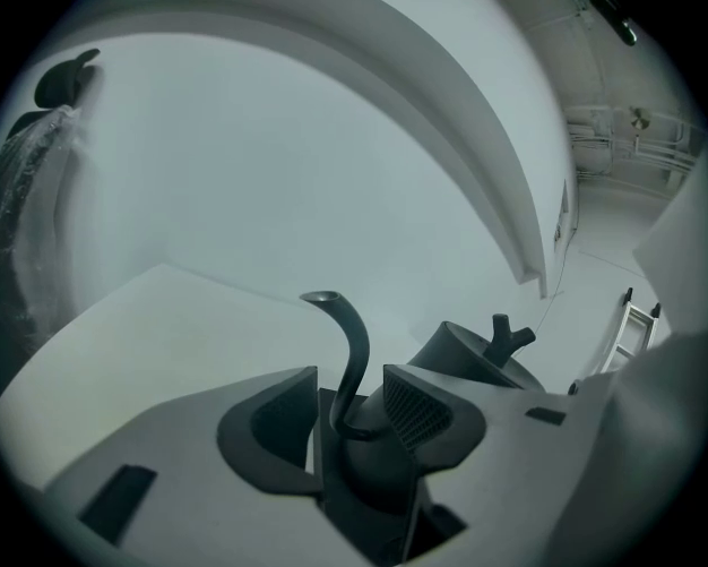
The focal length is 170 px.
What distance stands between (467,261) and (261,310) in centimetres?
78.6

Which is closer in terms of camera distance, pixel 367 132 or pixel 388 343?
pixel 367 132

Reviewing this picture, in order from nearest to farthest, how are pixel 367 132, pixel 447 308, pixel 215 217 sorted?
pixel 215 217
pixel 367 132
pixel 447 308

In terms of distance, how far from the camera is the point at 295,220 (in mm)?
380

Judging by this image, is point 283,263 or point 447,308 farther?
point 447,308

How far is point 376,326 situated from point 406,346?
13.3cm

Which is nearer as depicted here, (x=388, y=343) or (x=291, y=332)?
(x=291, y=332)

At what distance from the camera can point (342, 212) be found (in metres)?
0.41

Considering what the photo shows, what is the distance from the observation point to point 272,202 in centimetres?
34.4

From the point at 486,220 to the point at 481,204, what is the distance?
8.9cm

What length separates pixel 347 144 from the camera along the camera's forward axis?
34.8cm

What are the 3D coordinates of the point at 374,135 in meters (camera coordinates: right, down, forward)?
(0.055, -0.383, 0.357)

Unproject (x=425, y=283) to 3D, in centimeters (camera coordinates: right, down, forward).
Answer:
(27.1, 0.0, 61.6)

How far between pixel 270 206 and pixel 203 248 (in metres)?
0.19

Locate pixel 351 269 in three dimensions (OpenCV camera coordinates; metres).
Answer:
(-0.008, -0.039, 0.485)

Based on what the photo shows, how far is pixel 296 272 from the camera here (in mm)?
430

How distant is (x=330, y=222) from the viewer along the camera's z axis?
1.351 ft

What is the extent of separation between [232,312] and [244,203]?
9.52 inches

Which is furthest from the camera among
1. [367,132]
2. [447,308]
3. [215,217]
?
[447,308]

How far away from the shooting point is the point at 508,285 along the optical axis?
0.94m

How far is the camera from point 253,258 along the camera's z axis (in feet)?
1.23

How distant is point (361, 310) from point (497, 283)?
88.5 centimetres

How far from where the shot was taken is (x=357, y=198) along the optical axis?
41.1cm
